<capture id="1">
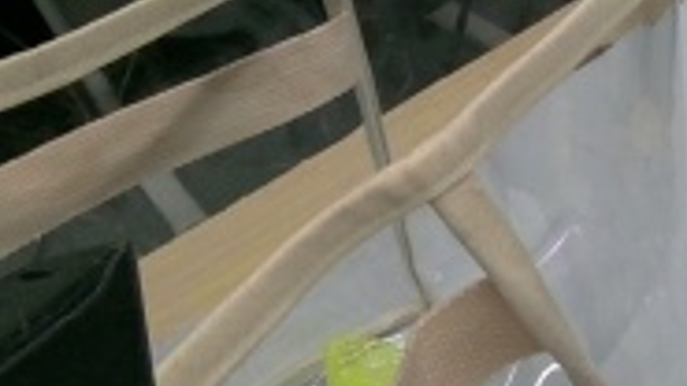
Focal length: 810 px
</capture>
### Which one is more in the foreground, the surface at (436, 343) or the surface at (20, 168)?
surface at (436, 343)

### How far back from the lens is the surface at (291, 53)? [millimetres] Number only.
284

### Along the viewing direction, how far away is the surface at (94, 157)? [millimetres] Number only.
288

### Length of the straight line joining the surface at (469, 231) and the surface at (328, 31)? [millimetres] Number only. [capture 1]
137

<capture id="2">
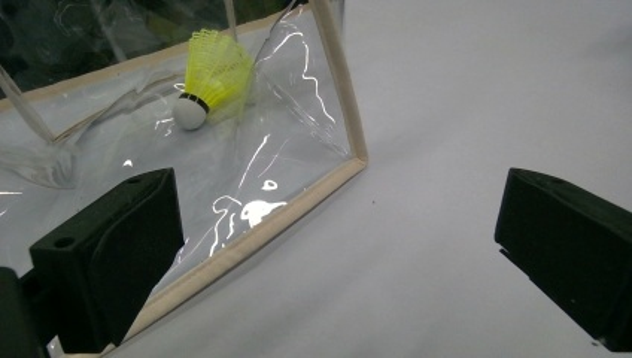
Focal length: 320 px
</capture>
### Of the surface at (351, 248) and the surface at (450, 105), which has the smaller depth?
surface at (351, 248)

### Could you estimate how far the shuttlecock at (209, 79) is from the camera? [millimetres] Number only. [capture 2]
281

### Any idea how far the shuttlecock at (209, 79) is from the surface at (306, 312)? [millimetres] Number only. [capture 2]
216

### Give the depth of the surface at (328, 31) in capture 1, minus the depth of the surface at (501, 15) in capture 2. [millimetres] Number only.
-135

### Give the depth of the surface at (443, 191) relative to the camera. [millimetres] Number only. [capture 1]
161

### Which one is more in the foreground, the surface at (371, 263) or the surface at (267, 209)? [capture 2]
surface at (371, 263)

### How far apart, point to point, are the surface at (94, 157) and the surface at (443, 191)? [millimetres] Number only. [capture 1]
162

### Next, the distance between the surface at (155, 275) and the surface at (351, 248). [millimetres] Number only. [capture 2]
116

